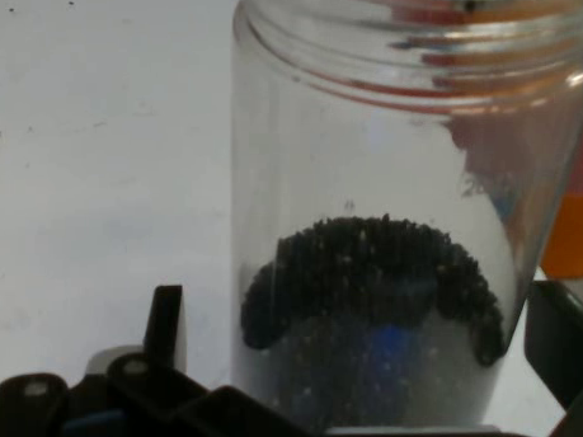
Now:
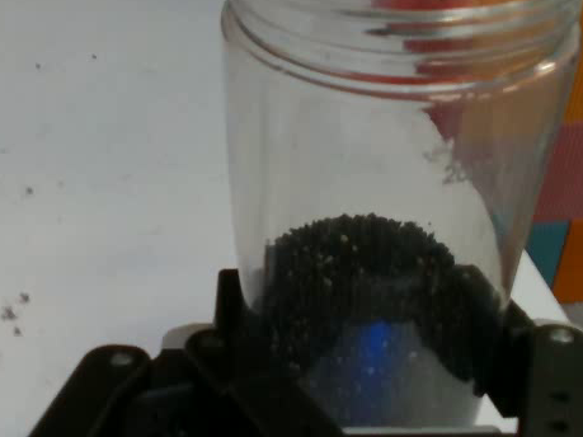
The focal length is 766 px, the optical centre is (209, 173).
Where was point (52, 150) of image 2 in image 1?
[23, 95]
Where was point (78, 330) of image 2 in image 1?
[41, 277]
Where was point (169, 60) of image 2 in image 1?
[149, 11]
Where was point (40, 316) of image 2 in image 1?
[2, 262]
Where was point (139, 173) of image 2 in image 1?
[112, 122]
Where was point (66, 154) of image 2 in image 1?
[37, 100]
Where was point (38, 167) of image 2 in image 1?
[7, 111]
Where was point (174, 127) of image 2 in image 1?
[151, 78]
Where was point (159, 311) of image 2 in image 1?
[127, 261]
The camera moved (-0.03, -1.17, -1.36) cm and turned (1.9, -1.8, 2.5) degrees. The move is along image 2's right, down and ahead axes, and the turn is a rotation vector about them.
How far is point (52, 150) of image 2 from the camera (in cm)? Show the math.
Match in image 1: (23, 95)
Lens distortion: small
With the camera's turn undone = (23, 95) rotated by (-1.9, 1.8, -2.5) degrees = (46, 129)
Disparity in y = 129 − 150 = -21 px
Pixels from centre = 129 − 173 = -44 px
Depth = (focal length × move down − pixels from centre × move ahead) ÷ disparity = (766 × (-1.17) − (-44) × (-1.36)) ÷ (-21) = (-896.22 − 59.84) ÷ (-21) = -956.06 ÷ (-21) = 45.5 cm
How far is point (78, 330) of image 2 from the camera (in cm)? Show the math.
Match in image 1: (41, 277)
Lens distortion: small
With the camera's turn undone = (41, 277) rotated by (-1.9, 1.8, -2.5) degrees = (70, 309)
Disparity in y = 309 − 330 = -21 px
Pixels from centre = 309 − 173 = 136 px
Depth = (focal length × move down − pixels from centre × move ahead) ÷ disparity = (766 × (-1.17) − 136 × (-1.36)) ÷ (-21) = (-896.22 − (-184.96)) ÷ (-21) = -711.26 ÷ (-21) = 33.9 cm
